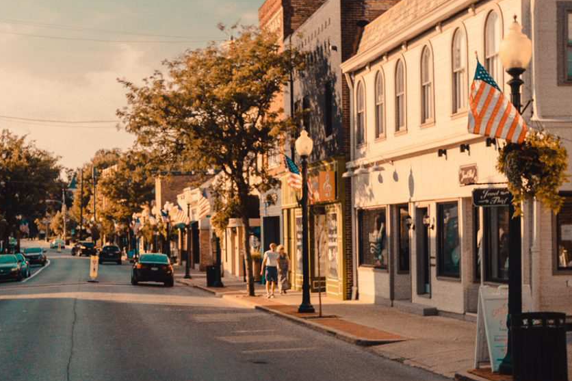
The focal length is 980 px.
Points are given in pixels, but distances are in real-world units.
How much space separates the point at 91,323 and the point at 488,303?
1071cm

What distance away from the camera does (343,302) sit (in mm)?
29663

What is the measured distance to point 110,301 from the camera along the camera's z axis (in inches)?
1166

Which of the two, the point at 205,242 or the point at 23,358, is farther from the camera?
the point at 205,242

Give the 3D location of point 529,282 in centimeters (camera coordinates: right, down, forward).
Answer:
(475, 184, 1993)

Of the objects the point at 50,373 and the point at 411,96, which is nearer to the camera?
the point at 50,373

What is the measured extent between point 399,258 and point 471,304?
4.64 metres

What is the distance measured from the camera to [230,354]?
630 inches

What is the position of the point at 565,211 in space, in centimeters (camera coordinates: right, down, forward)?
(544, 44, 2006)

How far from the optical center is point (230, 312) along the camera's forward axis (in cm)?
2644

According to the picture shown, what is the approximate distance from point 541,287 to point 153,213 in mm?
50057

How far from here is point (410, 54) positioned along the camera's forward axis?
25.7 meters

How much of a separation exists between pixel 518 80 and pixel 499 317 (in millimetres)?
3146

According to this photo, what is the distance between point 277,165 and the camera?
39.5 meters

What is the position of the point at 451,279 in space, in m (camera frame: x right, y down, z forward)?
(3.85, 2.11, 23.67)

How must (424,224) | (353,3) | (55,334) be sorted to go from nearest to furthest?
(55,334) → (424,224) → (353,3)

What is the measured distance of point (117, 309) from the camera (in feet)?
86.4

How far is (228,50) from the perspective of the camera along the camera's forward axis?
3640cm

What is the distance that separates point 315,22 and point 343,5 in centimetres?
373

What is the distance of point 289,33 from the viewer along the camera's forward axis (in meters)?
38.1

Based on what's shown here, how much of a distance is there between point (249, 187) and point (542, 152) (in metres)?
25.5

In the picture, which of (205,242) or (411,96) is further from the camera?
(205,242)

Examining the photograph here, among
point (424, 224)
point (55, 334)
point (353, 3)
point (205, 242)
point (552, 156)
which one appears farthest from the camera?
point (205, 242)
